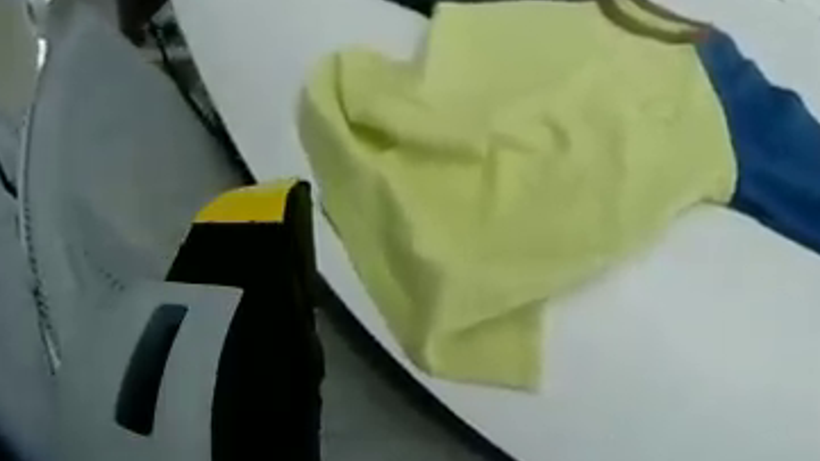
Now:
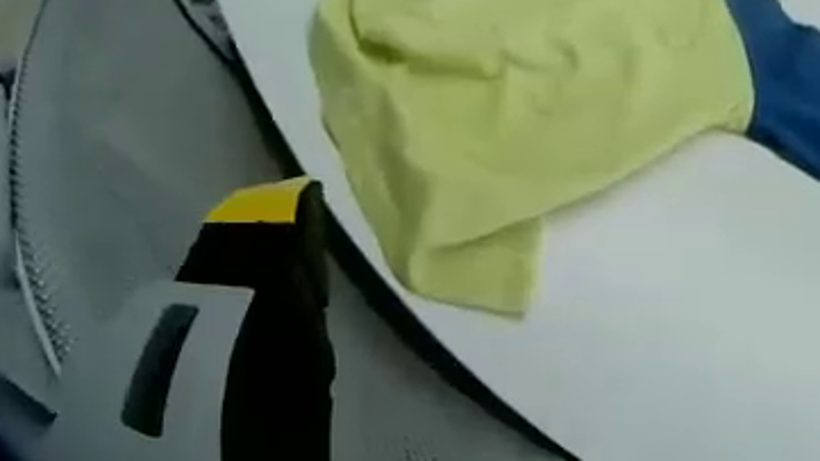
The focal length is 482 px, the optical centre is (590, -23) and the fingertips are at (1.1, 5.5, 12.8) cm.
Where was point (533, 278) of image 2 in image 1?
[541, 356]
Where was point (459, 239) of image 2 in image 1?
[468, 323]
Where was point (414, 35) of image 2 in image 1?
[404, 119]
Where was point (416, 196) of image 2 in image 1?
[425, 287]
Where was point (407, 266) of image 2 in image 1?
[423, 353]
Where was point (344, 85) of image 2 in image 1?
[340, 173]
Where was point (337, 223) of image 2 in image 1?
[346, 307]
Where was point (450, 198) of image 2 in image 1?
[456, 285]
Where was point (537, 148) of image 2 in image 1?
[533, 232]
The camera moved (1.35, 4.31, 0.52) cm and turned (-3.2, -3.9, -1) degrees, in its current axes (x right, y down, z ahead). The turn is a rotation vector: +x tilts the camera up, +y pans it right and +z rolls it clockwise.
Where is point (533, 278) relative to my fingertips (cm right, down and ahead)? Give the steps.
Match in image 1: (541, 356)
Lens distortion: too large to triangulate
Depth by eye ≈ 22.1 cm
Right of the camera ≈ -3.1 cm
Down from the camera ≈ 16.2 cm
From the fingertips = (right, down, depth) - fingertips = (-3.1, 16.2, 22.1) - (1.1, 5.5, 12.8) = (-4.2, 10.7, 9.3) cm
Would the fingertips close on that exact spot? no
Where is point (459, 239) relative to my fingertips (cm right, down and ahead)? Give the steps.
Match in image 1: (468, 323)
Lens distortion: too large to triangulate
Depth by eye ≈ 22.5 cm
Right of the camera ≈ -7.0 cm
Down from the camera ≈ 14.1 cm
From the fingertips = (right, down, depth) - fingertips = (-7.0, 14.1, 22.5) - (1.1, 5.5, 12.8) = (-8.1, 8.6, 9.7) cm
Would the fingertips close on that exact spot? no
